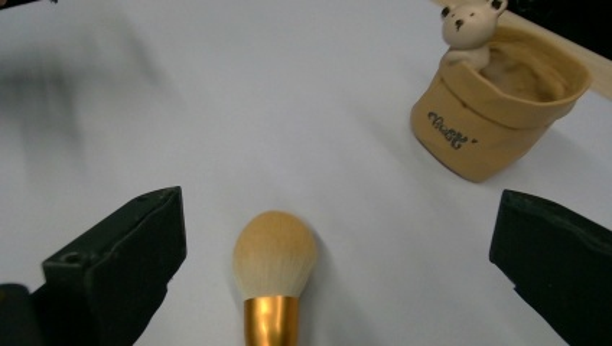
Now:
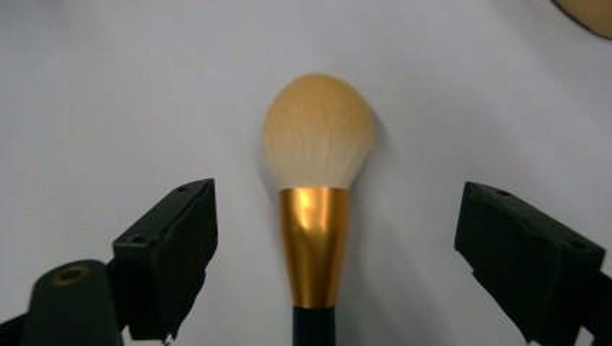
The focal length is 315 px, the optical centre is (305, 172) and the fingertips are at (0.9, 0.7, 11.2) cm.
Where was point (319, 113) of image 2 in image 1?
[274, 239]
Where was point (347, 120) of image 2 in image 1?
[294, 244]
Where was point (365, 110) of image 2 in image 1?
[308, 237]
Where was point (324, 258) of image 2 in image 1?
out of view
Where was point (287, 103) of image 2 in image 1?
[251, 232]
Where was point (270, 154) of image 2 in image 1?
[238, 272]
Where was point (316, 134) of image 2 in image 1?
[272, 255]
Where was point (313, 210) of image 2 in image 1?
[270, 315]
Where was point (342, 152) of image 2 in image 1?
[291, 268]
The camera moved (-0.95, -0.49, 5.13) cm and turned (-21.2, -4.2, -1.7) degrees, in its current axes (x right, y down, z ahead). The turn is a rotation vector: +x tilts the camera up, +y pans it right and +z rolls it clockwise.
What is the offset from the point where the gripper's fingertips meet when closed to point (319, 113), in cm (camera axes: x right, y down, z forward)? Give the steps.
In image 1: (274, 239)
Lens distortion: small
Without the rotation = (274, 239) rotated by (21.2, 4.2, 1.7) degrees = (297, 120)
Disparity in x = 297 - 319 = -22 px
Pixels from centre = 297 - 305 = -8 px
Depth = (focal length * move right - pixels from centre * move ahead) / disparity = (315 * (-0.95) - (-8) * 5.13) / (-22) = (-299.25 - (-41.04)) / (-22) = -258.21 / (-22) = 11.7 cm
Right of the camera = (x - centre x) * depth / focal length = (319 - 305) * 11.7 / 315 = 0.5 cm
Down from the camera = (y - centre y) * depth / focal length = (113 - 172) * 11.7 / 315 = -2.2 cm
Offset = (right, down, depth) - fingertips = (0.5, -2.2, 11.7) - (0.9, 0.7, 11.2) = (-0.4, -2.9, 0.5) cm
Between the fingers? no
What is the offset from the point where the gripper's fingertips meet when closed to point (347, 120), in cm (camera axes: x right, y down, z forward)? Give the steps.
In image 1: (294, 244)
Lens distortion: small
Without the rotation = (294, 244) rotated by (21.2, 4.2, 1.7) degrees = (317, 126)
Disparity in x = 317 - 347 = -30 px
Pixels from centre = 317 - 305 = 12 px
Depth = (focal length * move right - pixels from centre * move ahead) / disparity = (315 * (-0.95) - 12 * 5.13) / (-30) = (-299.25 - 61.56) / (-30) = -360.81 / (-30) = 12.0 cm
Right of the camera = (x - centre x) * depth / focal length = (347 - 305) * 12.0 / 315 = 1.6 cm
Down from the camera = (y - centre y) * depth / focal length = (120 - 172) * 12.0 / 315 = -2.0 cm
Offset = (right, down, depth) - fingertips = (1.6, -2.0, 12.0) - (0.9, 0.7, 11.2) = (0.7, -2.7, 0.8) cm
Between the fingers? no
